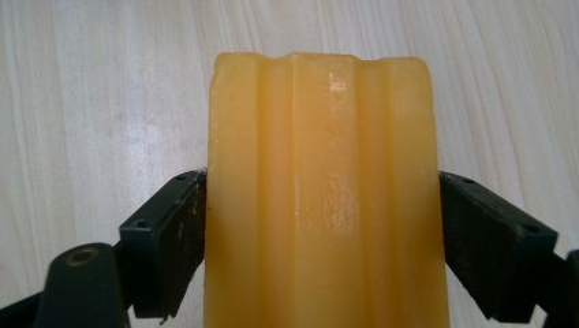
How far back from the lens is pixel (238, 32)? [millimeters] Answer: I'd say 186 millimeters.
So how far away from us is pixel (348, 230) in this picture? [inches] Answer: The camera is 3.1 inches from pixel (348, 230).
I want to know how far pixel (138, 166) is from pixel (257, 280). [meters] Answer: Roughly 0.124 meters in a straight line.
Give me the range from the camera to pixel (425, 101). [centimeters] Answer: Somewhere near 8.6 centimeters.
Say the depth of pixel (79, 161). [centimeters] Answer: Around 16.9 centimeters.
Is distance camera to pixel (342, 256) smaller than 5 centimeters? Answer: No.
